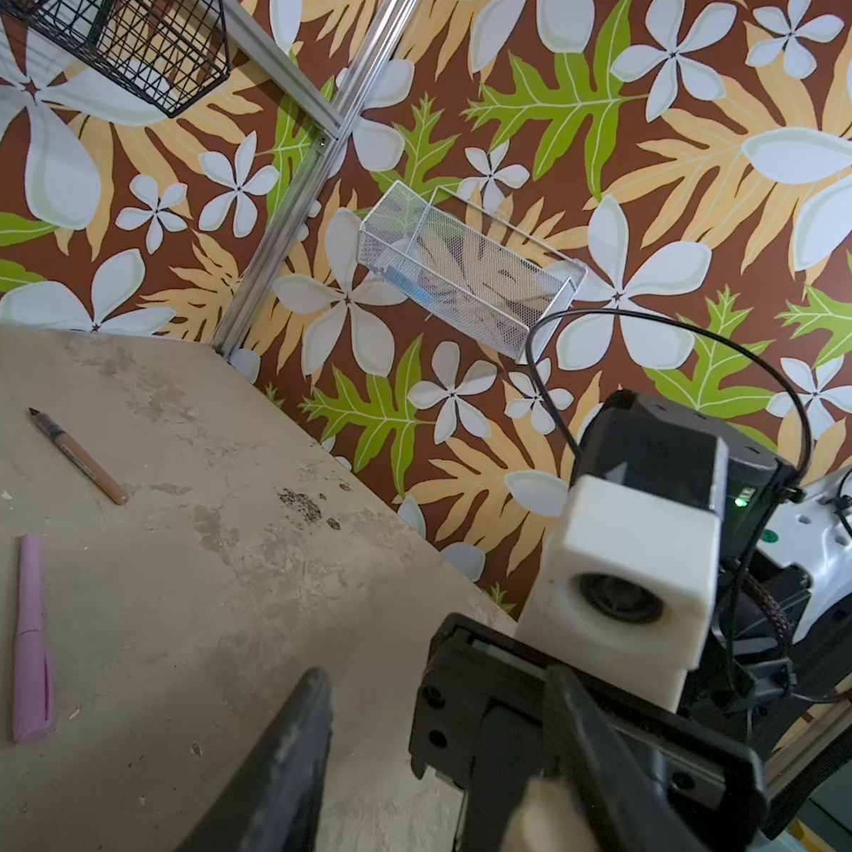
Sideways distance, fingertips to the brown pen at (74, 452) (centimetres)? Reply in plain English.
Maybe 30.7 cm left.
State the distance between the gripper fingertips and the pink pen at (31, 654). In centimetres, please. Reply in plain English.
29.6 cm away.
How far ahead of the fingertips is the brown pen at (74, 452), measured along the gripper's pointing direction (centimetres)? Reply in plain English.
I'd say 30.3 cm.
